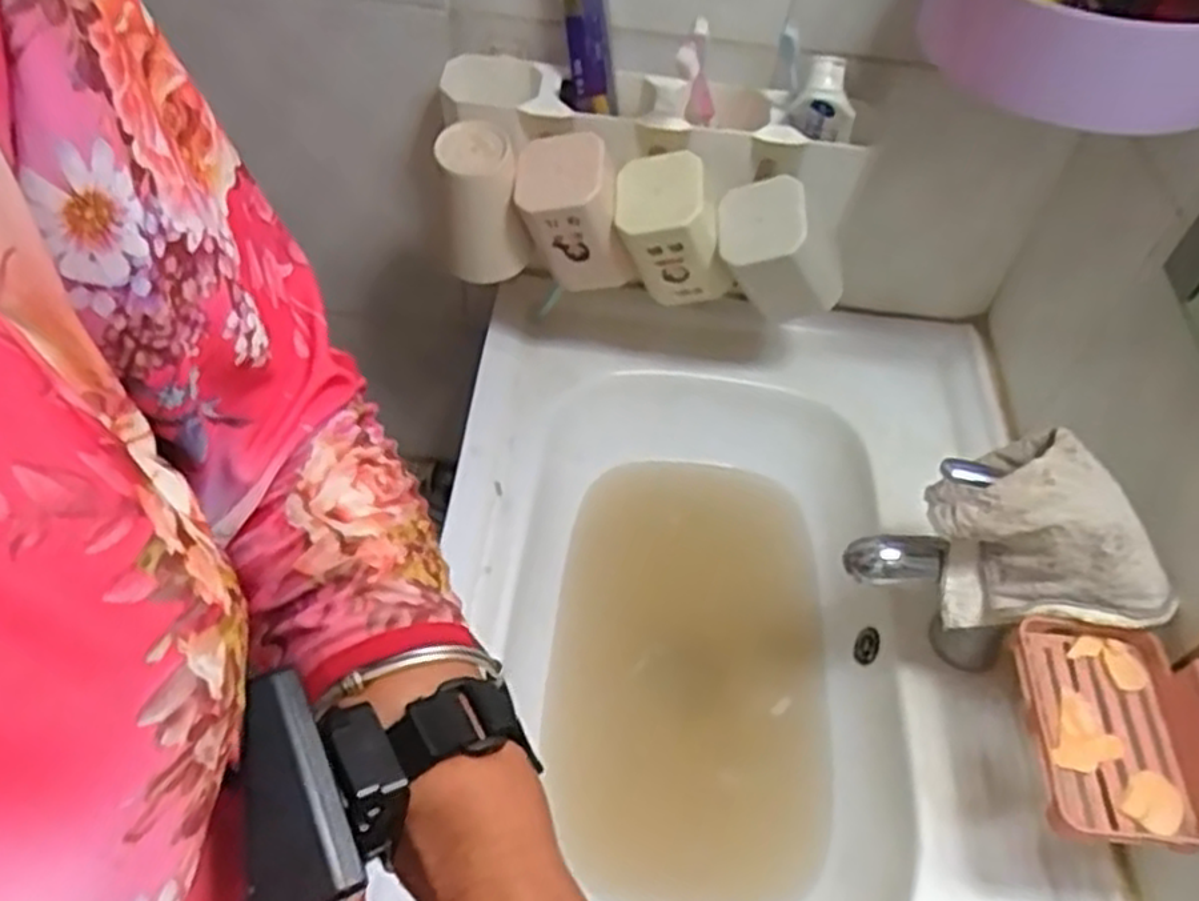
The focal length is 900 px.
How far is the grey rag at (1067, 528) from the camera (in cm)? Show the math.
Opposite edges: (940, 600), (1178, 600)
Actual size ≈ 14.4 cm
Size in pixels = 1178 - 940 = 238 px
Depth = focal length * actual size / size in pixels = 900 * 14.4 / 238 = 54.5 cm
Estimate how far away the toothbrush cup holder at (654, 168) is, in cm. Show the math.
Opposite edges: (434, 143), (852, 195)
Actual size ≈ 32.8 cm
Size in pixels = sqrt((852 - 434)^2 + (195 - 143)^2) = 421 px
Depth = focal length * actual size / size in pixels = 900 * 32.8 / 421 = 70.1 cm
